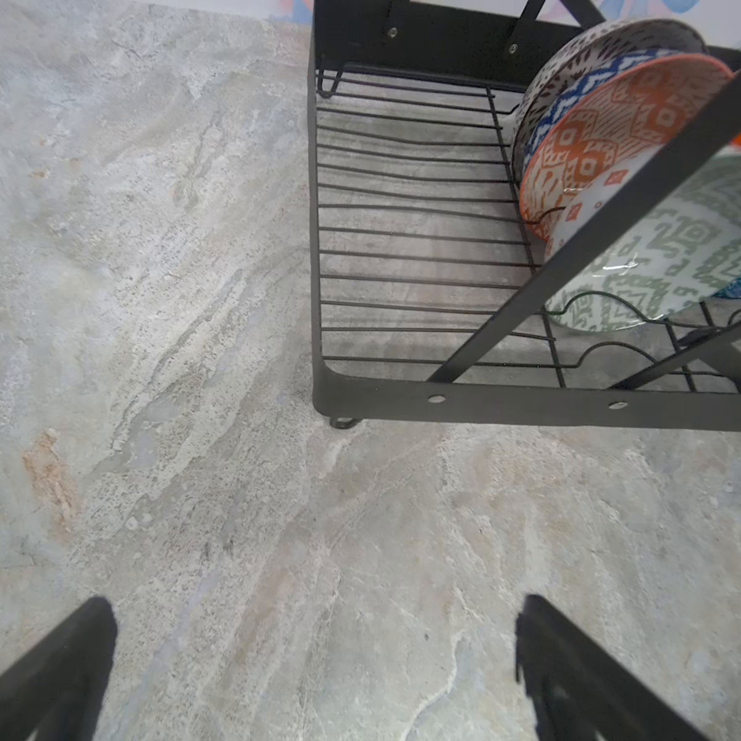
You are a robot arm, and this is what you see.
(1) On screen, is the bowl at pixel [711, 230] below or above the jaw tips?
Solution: above
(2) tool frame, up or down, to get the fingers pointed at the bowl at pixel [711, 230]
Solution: up
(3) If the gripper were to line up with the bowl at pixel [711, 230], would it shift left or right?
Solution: right
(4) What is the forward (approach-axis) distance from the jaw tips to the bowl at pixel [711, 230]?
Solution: 0.197 meters
